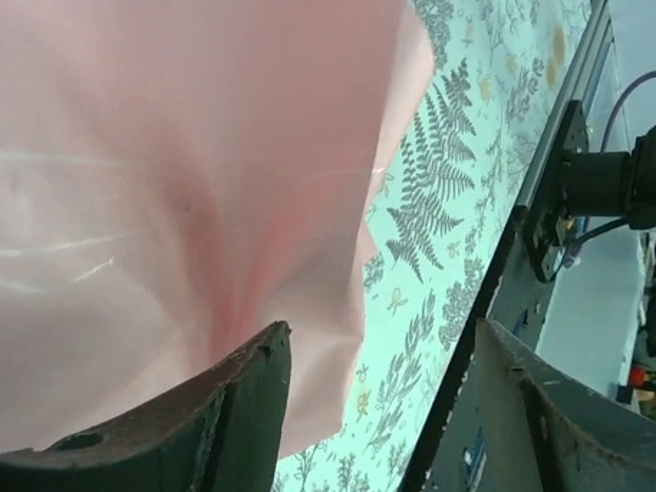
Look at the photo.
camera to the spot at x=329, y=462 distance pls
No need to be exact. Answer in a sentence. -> From the viewpoint of this photo, the spot at x=329, y=462 is 11 in away.
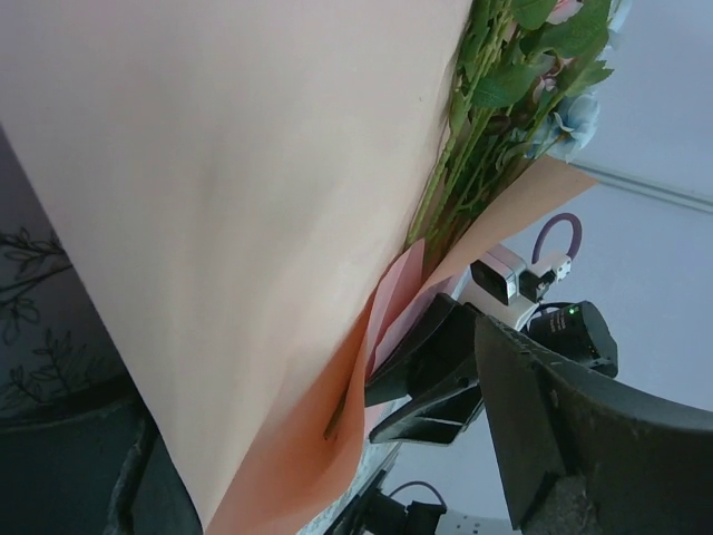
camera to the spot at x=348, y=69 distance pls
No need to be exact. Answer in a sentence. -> From the viewpoint of this photo, the spot at x=348, y=69 is 6 in away.
